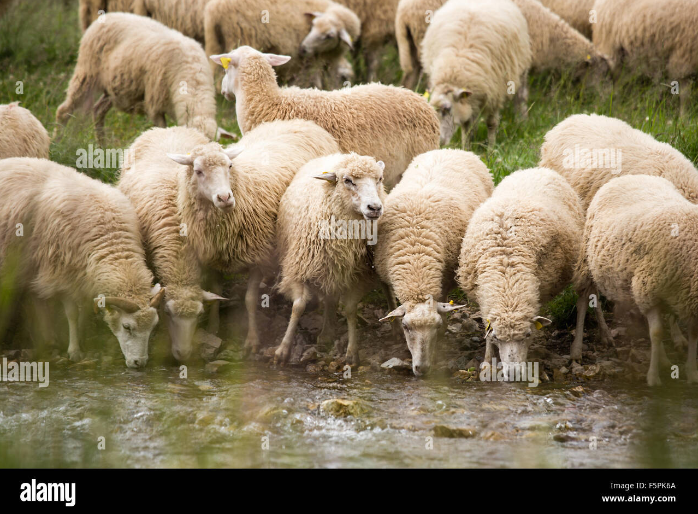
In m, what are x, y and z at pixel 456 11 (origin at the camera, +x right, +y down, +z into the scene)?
(1.19, -2.71, 19.09)

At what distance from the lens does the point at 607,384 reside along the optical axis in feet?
36.2

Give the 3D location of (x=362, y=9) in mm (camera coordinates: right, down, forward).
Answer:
(179, -3299, 23029)

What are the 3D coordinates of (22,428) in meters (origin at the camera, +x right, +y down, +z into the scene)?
(-1.79, 0.94, 9.48)

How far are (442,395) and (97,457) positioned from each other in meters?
2.66

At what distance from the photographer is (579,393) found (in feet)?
34.8

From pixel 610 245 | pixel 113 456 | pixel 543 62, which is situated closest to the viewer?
pixel 113 456

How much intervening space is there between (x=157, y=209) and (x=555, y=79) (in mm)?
9502

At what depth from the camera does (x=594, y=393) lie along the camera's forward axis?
34.7 ft

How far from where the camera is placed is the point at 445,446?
29.5 ft

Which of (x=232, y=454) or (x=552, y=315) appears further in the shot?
(x=552, y=315)

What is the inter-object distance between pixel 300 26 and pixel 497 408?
36.5 ft

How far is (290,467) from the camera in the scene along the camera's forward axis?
8.40 m

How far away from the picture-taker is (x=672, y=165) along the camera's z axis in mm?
13204

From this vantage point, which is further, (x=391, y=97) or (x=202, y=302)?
(x=391, y=97)

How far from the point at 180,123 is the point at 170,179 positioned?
3797mm

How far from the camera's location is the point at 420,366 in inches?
440

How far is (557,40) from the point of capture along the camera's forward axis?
21047 mm

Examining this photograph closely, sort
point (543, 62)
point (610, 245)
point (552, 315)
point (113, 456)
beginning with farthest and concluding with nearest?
point (543, 62), point (552, 315), point (610, 245), point (113, 456)

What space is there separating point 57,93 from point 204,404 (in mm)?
11222

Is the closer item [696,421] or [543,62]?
[696,421]

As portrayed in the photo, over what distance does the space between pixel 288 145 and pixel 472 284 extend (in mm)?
2869

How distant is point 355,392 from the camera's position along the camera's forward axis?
10704 mm
